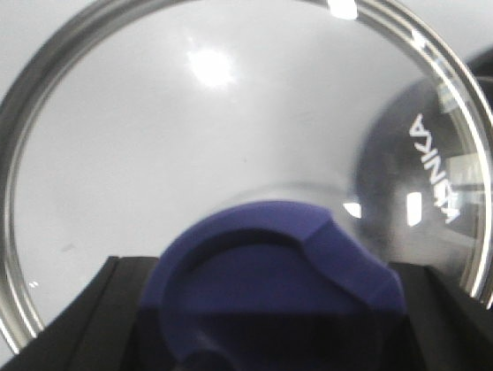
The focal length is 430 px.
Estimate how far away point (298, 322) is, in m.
0.085
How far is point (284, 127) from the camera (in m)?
0.275
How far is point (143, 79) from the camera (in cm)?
26.6
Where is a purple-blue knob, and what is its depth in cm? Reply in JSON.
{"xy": [269, 312], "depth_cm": 8.5}
